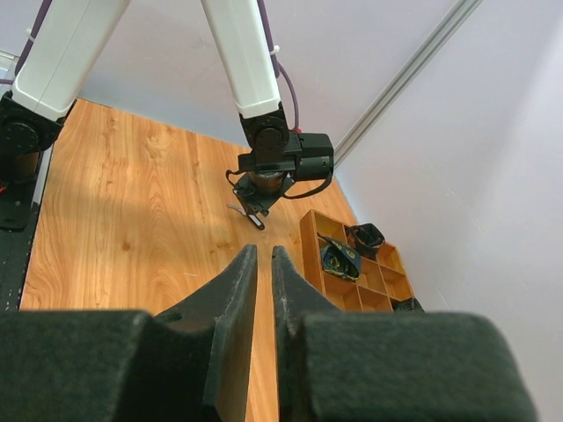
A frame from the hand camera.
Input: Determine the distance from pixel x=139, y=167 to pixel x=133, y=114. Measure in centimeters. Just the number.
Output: 16.4
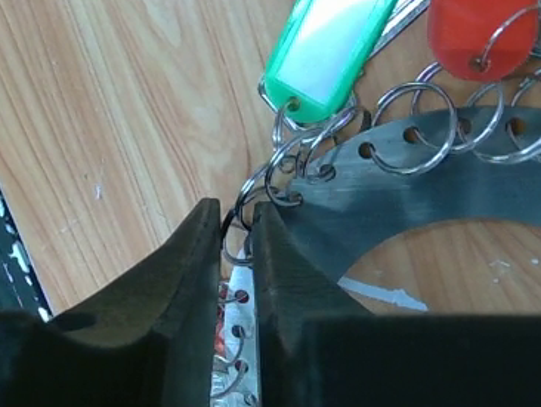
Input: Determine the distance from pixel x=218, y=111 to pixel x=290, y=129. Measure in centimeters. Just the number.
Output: 2.2
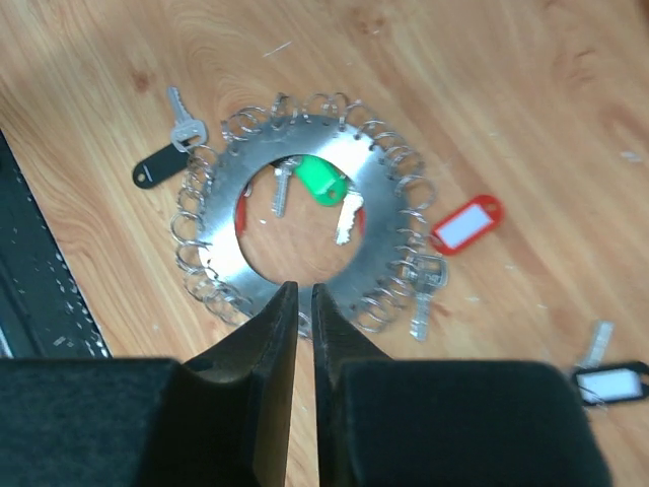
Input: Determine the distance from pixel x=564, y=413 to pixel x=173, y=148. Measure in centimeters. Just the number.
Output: 29.0
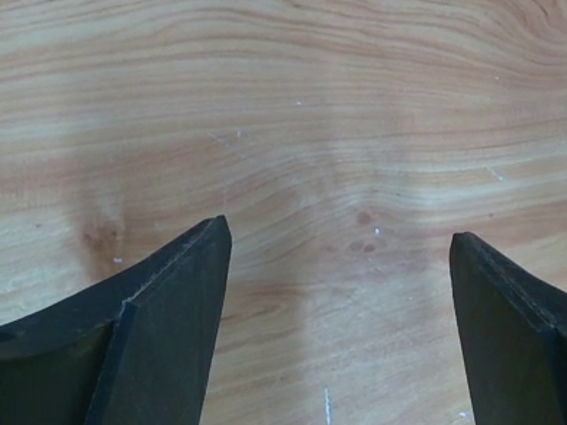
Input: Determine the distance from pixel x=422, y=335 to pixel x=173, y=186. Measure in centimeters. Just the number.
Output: 10.7
